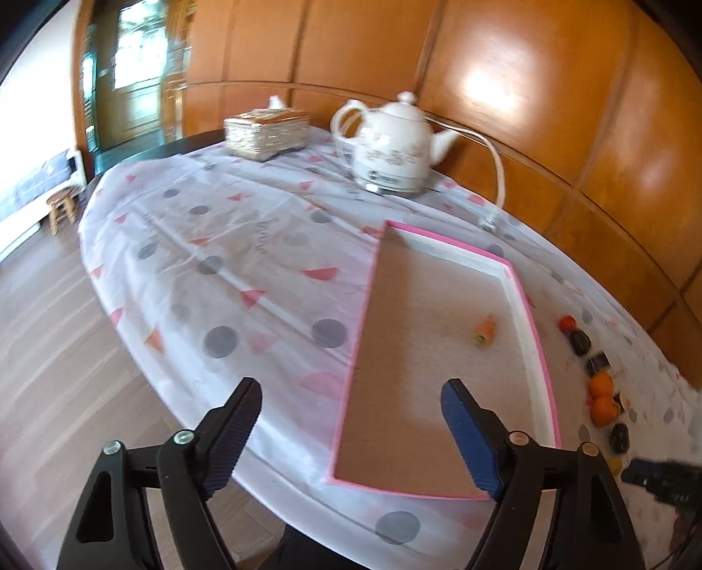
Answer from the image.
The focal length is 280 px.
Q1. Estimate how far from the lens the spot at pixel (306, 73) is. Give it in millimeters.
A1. about 592 millimeters

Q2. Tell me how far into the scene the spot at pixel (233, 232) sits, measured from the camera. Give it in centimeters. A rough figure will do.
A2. about 32 centimeters

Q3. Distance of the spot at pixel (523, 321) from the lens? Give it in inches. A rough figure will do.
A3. about 11 inches

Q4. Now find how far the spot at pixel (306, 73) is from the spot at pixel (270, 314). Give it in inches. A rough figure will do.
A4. about 28 inches

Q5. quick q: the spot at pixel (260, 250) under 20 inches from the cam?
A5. yes

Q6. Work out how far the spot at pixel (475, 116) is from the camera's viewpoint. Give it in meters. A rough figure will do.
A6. about 0.45 meters

